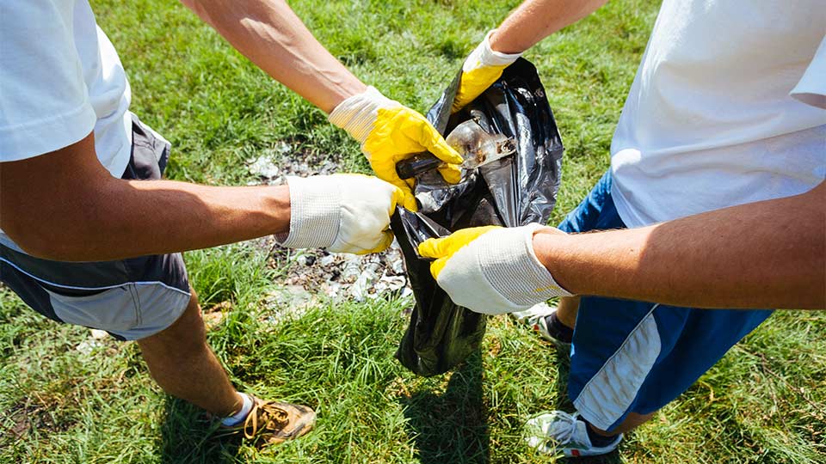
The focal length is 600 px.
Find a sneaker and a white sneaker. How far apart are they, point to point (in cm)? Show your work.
Sneaker: at (273, 422), depth ≈ 145.7 cm
White sneaker: at (564, 436), depth ≈ 144.5 cm
Offset across the image ≈ 70.3 cm
Depth offset = 145.7 − 144.5 = 1.2 cm
Total distance = √(offset across the image² + depth offset²) = √(70.3² + 1.2²) = 70.3 cm
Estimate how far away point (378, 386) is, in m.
1.520
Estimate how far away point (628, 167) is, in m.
1.124
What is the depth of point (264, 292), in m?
1.699
